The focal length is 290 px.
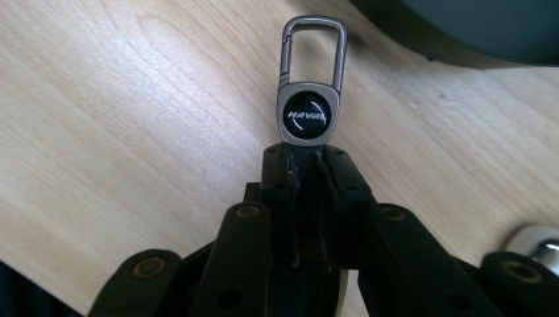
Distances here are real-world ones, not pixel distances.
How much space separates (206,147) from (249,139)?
0.019m

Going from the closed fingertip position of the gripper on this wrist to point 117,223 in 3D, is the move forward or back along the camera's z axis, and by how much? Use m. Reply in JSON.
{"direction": "forward", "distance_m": 0.021}

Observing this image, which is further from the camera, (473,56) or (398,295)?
(473,56)

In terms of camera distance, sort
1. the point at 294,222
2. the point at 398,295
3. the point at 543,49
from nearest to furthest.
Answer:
the point at 398,295
the point at 294,222
the point at 543,49

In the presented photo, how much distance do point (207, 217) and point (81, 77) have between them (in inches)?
3.10

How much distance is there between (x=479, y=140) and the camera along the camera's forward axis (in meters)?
0.117

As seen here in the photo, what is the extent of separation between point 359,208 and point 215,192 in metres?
0.072

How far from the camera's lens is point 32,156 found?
4.98 inches

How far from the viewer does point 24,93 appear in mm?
119

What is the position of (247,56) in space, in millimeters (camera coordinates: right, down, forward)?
(-12, -40, 112)

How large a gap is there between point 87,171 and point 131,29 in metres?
0.065

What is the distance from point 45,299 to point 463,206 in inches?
10.45

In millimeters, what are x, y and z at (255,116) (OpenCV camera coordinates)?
(-10, -17, 118)

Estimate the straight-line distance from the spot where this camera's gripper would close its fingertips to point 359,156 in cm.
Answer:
2.8

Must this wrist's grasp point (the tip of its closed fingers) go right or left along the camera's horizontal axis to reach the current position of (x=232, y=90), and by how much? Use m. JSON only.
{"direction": "left", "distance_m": 0.028}

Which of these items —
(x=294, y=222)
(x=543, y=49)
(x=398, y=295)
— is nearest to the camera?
(x=398, y=295)

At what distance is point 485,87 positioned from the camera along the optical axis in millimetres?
112

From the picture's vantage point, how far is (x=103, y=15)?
11.0cm

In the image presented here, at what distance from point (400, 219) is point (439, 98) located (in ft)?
0.223

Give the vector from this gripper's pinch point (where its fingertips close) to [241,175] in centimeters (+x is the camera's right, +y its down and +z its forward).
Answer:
(-2.5, 0.1, 1.3)

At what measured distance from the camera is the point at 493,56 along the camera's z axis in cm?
8.0

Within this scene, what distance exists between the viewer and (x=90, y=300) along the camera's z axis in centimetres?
14.6

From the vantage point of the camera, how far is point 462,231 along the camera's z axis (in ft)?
0.423

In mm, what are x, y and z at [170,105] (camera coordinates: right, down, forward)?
(-45, -22, 118)

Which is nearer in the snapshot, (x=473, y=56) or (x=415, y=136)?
(x=473, y=56)

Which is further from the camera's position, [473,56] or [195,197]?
[195,197]

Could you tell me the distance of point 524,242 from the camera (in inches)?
4.69
